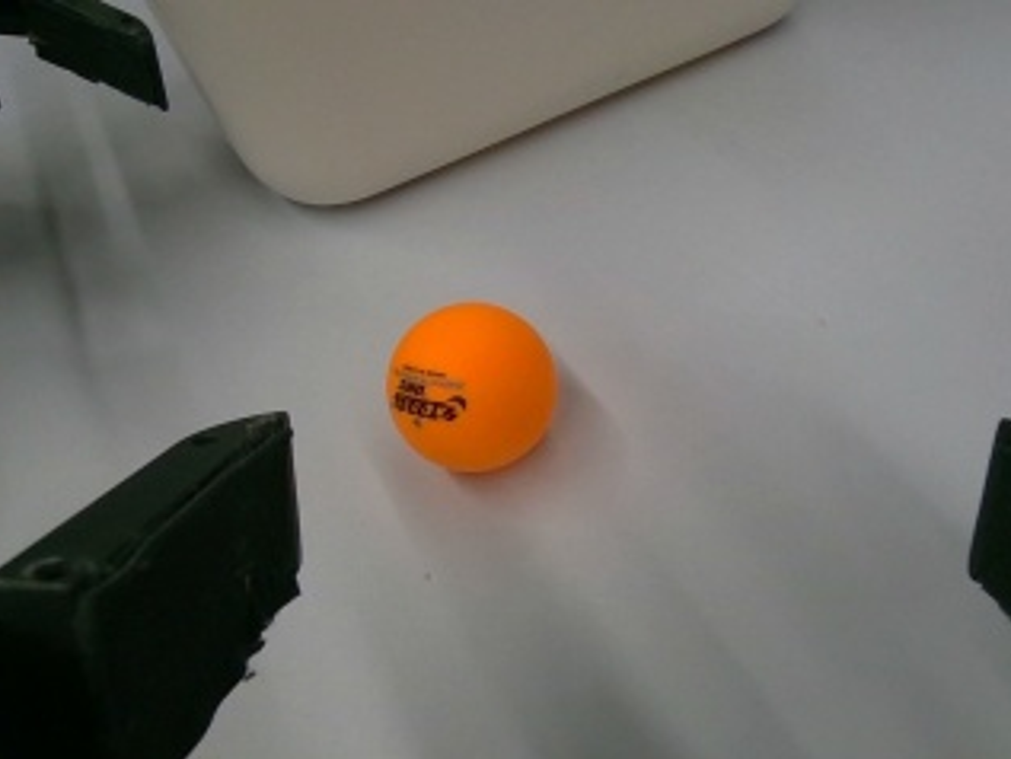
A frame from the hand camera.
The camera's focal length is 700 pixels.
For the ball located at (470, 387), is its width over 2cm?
yes

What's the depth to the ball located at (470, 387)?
approx. 14.8cm

